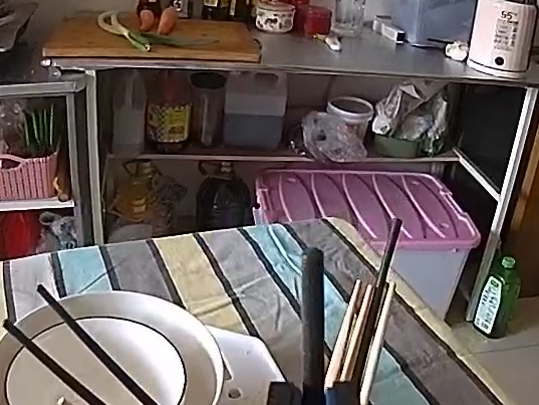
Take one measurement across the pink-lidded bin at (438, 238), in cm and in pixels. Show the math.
True size ≈ 53.9 cm
Edges: (290, 168), (465, 261)
Size in the image = √((465 − 290)² + (261 − 168)²) = 198 px
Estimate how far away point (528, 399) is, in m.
1.491
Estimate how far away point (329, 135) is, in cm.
163.9
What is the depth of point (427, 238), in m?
1.479
